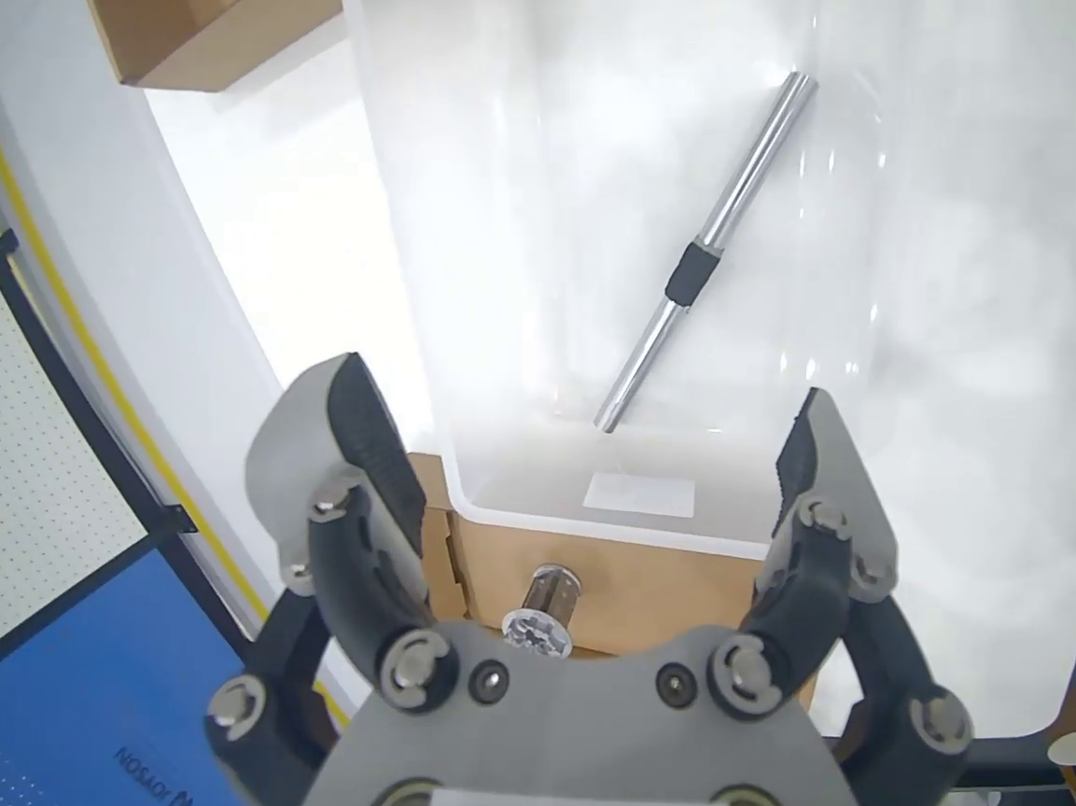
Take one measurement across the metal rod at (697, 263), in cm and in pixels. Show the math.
True span ≈ 22.7 cm
Edge pixels: (602, 430), (806, 74)
Apparent span = √((806 - 602)² + (430 - 74)²) = 410 px
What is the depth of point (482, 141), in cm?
25.5
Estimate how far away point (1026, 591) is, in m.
0.278
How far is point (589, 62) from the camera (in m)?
0.226
